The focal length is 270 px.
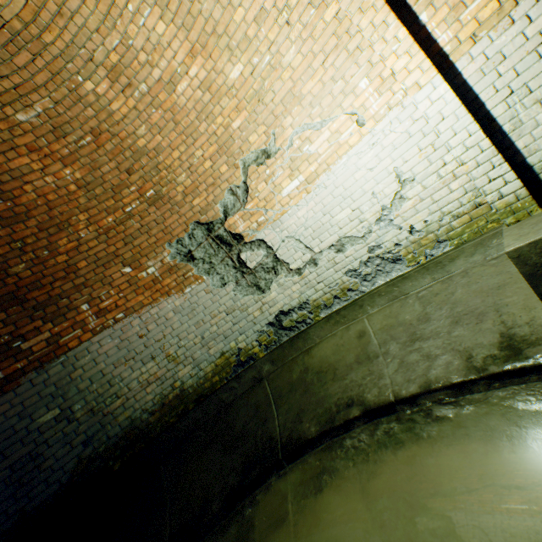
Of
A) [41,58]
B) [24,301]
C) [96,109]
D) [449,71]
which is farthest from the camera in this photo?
[24,301]

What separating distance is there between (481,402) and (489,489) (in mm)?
650

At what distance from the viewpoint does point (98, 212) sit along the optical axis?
389cm

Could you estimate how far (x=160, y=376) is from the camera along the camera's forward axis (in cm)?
398

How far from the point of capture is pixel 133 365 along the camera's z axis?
3912 mm

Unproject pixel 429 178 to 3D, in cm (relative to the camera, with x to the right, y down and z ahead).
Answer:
(175, -102, 298)

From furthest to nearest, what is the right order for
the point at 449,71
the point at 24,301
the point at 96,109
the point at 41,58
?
the point at 24,301 > the point at 96,109 > the point at 41,58 > the point at 449,71

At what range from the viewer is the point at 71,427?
344 cm

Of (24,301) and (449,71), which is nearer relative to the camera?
(449,71)

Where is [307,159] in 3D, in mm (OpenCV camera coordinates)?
(485, -1466, 3568)

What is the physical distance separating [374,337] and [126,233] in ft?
12.4

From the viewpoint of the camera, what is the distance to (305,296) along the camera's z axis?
4.04 m

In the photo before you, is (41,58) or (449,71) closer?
(449,71)

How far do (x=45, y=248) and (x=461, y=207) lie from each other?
204 inches

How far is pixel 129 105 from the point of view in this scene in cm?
338

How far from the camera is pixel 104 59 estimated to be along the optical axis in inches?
118

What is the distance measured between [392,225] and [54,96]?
417 centimetres

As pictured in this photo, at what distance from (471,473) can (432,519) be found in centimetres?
34

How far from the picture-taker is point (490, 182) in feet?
8.38

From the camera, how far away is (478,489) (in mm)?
1464

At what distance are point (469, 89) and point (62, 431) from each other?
5886mm

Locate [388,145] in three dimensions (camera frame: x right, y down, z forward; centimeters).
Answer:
(134, -143, 309)

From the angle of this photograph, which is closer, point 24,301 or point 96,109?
point 96,109
